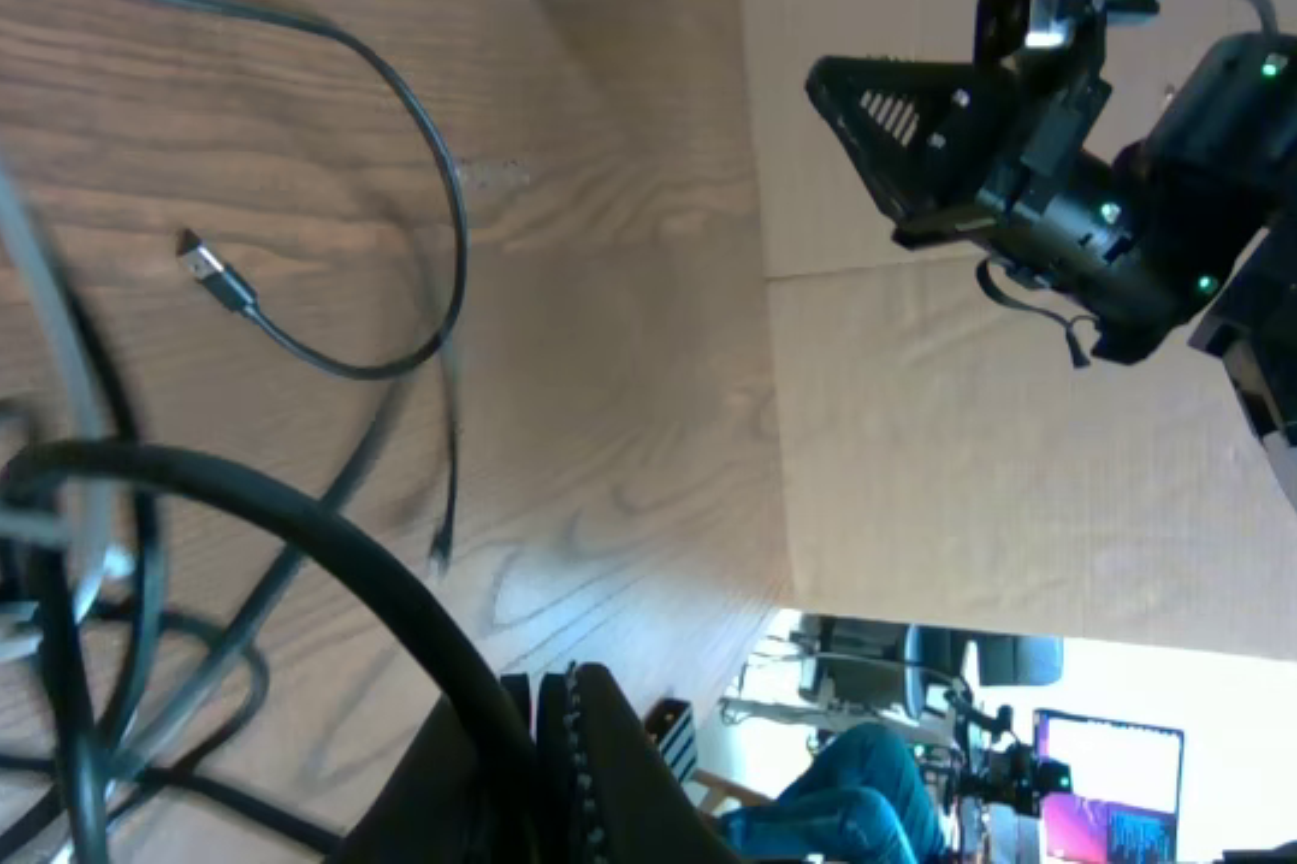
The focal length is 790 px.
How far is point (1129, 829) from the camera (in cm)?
213.1
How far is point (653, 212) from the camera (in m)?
0.654
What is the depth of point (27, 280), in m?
0.260
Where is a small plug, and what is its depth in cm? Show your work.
Location: (210, 273)
Edges: (178, 241), (254, 311)
Apparent span = √((254 − 178)² + (311 − 241)²) = 103 px
Physical span ≈ 4.0 cm
Depth = focal length × physical span ÷ apparent span = 790 × 4.0 ÷ 103 = 30.7 cm
